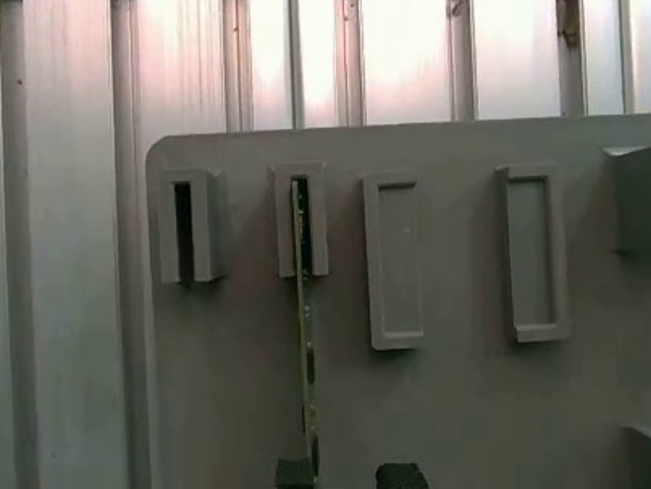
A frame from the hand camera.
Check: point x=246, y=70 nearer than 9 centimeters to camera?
nope
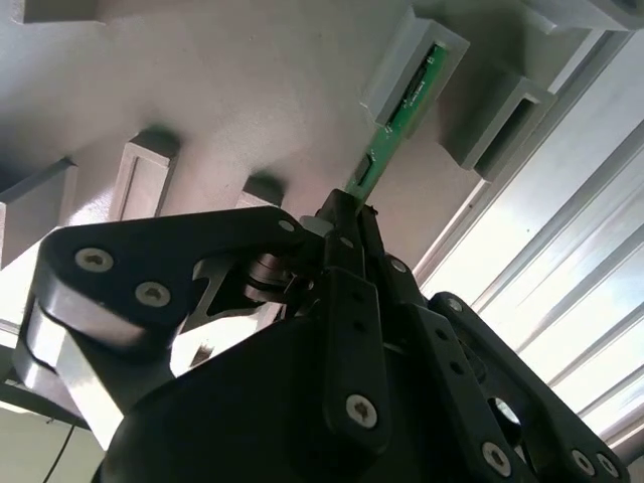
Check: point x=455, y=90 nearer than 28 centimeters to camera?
yep
